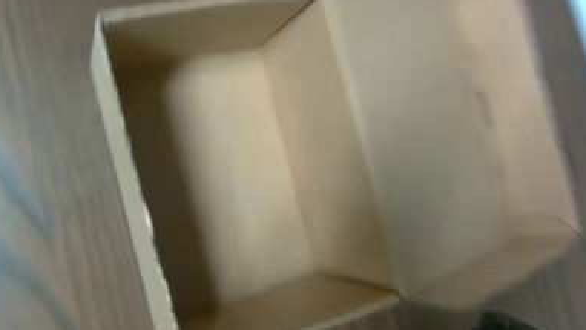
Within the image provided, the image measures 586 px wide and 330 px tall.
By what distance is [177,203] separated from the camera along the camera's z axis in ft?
1.157

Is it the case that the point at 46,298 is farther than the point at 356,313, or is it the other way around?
the point at 46,298

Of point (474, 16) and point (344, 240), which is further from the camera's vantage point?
point (474, 16)

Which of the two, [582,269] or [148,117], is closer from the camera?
[148,117]

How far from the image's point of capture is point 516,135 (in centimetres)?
37.5

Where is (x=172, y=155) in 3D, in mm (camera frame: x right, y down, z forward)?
(-88, -7, 355)

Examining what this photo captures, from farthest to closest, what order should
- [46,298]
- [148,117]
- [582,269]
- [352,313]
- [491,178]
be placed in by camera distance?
[582,269]
[491,178]
[148,117]
[46,298]
[352,313]

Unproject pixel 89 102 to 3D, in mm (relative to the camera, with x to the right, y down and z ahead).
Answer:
(-142, -44, 334)

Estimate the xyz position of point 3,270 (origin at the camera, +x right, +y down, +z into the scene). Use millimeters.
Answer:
(-188, 69, 300)

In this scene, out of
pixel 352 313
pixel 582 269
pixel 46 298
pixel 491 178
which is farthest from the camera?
pixel 582 269

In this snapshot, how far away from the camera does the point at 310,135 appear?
1.154ft

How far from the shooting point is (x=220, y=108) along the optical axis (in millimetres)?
373

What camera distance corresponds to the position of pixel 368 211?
0.311 meters

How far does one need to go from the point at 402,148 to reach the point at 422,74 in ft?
0.182

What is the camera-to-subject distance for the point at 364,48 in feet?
1.022

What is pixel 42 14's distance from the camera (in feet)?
1.068

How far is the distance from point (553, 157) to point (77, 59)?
1.087 feet

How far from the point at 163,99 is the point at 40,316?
172mm

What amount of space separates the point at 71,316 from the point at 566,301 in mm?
438

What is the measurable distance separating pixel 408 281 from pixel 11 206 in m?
0.255

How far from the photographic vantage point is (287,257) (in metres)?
0.385

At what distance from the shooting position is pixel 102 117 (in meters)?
0.335

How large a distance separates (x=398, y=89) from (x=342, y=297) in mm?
134
